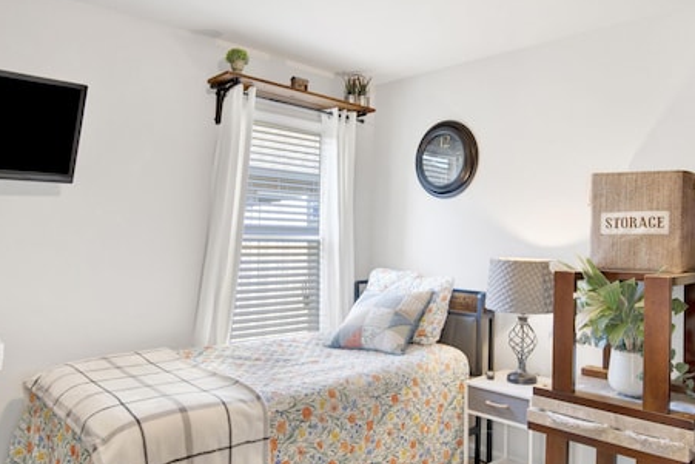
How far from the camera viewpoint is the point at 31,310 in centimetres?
264

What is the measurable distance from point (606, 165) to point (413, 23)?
1247 mm

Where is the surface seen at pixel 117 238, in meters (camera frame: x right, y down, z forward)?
(-1.18, 0.03, 2.89)

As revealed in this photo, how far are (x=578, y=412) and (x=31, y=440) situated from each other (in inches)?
92.8

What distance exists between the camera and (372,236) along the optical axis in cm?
404

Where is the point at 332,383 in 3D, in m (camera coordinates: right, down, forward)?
(-0.06, 0.66, 2.36)

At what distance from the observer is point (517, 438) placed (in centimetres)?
308

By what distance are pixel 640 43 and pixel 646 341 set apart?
1.55m

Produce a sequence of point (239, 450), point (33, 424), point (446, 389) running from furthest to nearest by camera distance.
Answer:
point (446, 389)
point (33, 424)
point (239, 450)

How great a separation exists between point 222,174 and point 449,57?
1549 mm

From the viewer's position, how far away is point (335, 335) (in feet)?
10.1

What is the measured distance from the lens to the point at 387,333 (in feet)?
9.63

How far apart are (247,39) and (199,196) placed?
0.95m

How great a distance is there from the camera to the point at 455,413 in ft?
9.59

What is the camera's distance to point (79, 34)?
2785 millimetres

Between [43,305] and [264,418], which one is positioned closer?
[264,418]

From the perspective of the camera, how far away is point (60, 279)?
2.72m

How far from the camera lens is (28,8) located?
2.66 m

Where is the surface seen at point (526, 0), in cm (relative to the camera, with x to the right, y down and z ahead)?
(84, -108, 253)

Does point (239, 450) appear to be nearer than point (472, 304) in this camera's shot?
Yes

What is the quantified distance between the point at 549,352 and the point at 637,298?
2.82 ft

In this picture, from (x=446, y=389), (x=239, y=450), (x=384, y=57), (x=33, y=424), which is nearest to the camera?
(x=239, y=450)

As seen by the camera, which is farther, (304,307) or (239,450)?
(304,307)
